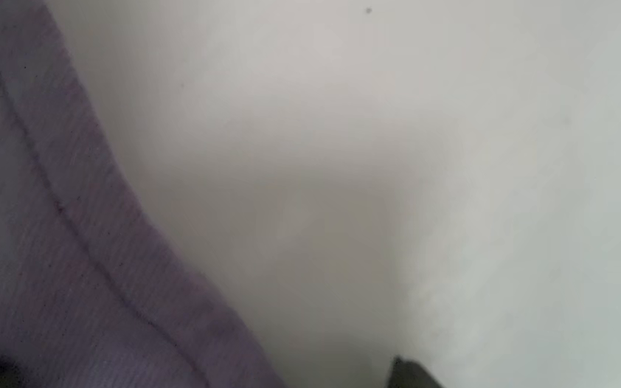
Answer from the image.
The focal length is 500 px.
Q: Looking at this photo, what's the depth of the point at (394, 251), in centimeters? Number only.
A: 10.6
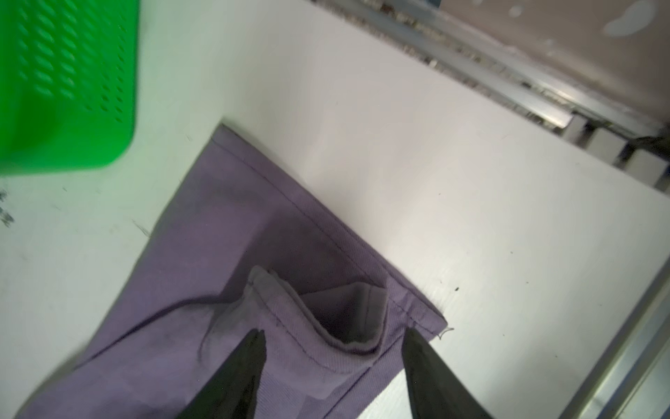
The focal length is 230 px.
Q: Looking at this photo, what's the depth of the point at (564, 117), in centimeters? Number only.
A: 17.7
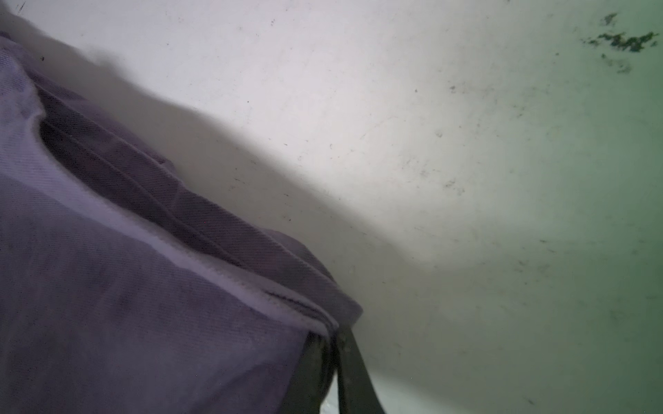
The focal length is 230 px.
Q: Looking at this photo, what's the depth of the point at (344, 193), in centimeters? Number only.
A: 13.7
